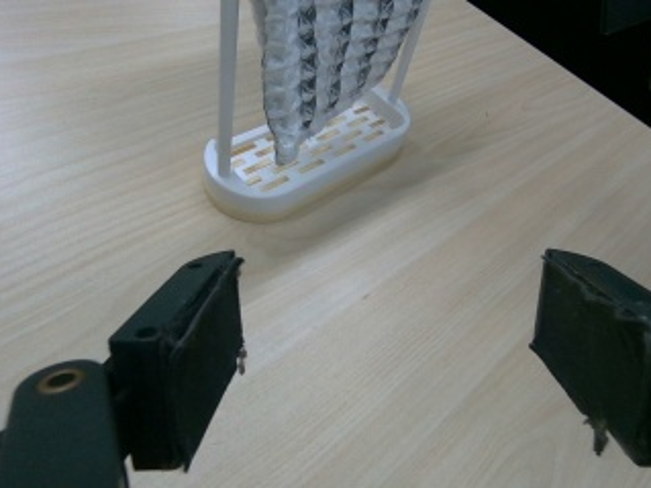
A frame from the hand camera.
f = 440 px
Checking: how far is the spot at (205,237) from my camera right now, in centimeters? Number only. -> 26.7
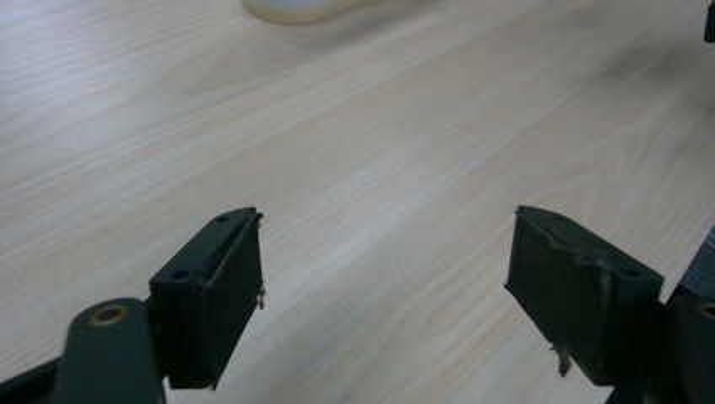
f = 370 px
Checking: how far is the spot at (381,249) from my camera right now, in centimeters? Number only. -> 16.1
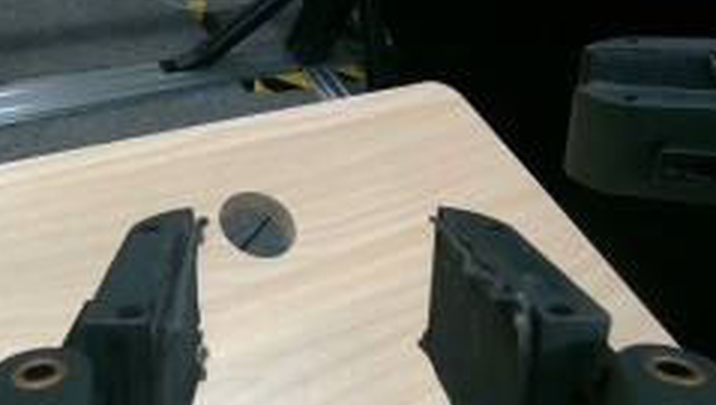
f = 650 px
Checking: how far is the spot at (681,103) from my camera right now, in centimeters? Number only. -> 14.5
